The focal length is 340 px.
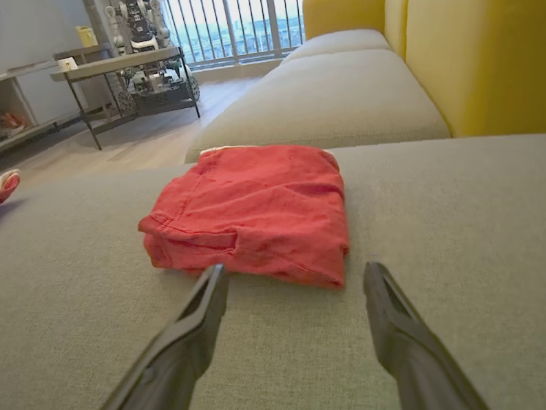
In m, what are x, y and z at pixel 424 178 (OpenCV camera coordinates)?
(0.154, -0.026, 0.341)

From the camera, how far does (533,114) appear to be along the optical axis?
541 mm

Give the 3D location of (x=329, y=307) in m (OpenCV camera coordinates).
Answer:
(0.038, 0.069, 0.220)

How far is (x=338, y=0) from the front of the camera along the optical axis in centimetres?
266.7

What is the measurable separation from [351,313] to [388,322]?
0.458ft

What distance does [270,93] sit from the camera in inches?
38.04

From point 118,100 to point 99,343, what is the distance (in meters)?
3.077

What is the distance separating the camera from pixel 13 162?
7.866 feet

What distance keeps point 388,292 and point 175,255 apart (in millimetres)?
201

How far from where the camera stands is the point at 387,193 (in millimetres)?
326

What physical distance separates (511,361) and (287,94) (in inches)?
33.02

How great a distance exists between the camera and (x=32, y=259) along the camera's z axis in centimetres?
34.8

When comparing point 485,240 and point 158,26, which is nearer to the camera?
point 485,240

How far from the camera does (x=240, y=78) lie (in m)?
3.927

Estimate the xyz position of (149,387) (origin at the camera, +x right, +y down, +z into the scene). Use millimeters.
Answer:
(-24, 35, 63)

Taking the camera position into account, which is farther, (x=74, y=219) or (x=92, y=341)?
(x=74, y=219)

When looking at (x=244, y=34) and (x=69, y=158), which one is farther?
(x=244, y=34)

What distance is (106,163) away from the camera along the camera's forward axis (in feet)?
6.514

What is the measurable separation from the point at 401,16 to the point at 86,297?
1.743 meters

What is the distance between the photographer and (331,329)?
0.206 m

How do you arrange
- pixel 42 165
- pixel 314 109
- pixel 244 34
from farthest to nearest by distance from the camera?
1. pixel 244 34
2. pixel 42 165
3. pixel 314 109

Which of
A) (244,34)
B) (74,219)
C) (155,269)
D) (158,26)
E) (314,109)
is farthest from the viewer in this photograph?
(244,34)

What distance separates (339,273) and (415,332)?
0.151 metres
